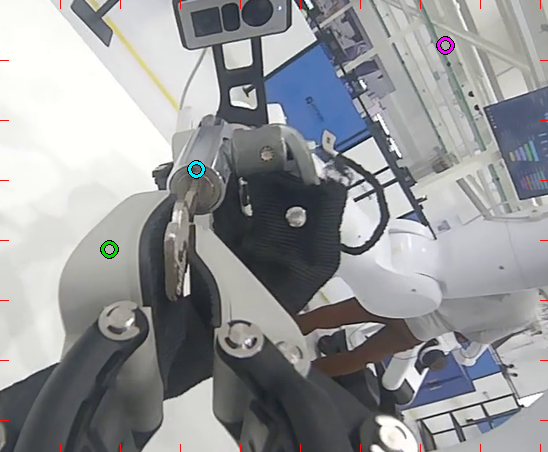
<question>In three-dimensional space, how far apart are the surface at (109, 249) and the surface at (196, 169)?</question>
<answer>Somewhere around 0.049 m.</answer>
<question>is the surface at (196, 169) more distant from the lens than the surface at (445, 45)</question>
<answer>No</answer>
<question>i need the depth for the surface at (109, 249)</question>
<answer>It's roughly 0.106 m from the lens.</answer>
